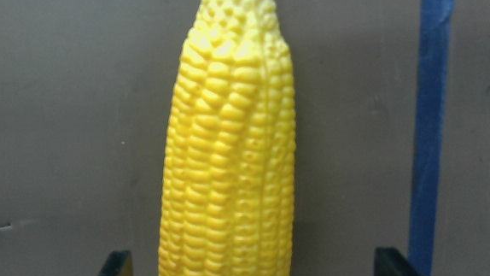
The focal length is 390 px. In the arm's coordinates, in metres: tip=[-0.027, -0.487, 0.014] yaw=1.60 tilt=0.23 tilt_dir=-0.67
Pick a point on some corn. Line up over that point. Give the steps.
Corn: at (227, 222)
Where the gripper would land: (249, 258)
Error right in the picture: about -0.005 m
Error up in the picture: about 0.033 m
Picture right, in the arm's axes = (cos(yaw), sin(yaw)) = (cos(1.60), sin(1.60)) = (-0.029, 1.000)
Picture up, in the arm's axes = (-sin(yaw), cos(yaw)) = (-1.000, -0.029)
Move = error right * picture right + error up * picture up = -0.005 * (-0.029, 1.000) + 0.033 * (-1.000, -0.029) = (-0.033, -0.006) m
Target = tip + move = (-0.027, -0.487) + (-0.033, -0.006) = (-0.060, -0.493) m
Length of the move = sqrt((-0.033)^2 + (-0.006)^2) = 0.034 m
Lined up to begin with (within 0.02 m)? 0.034 >= 0.02, so no
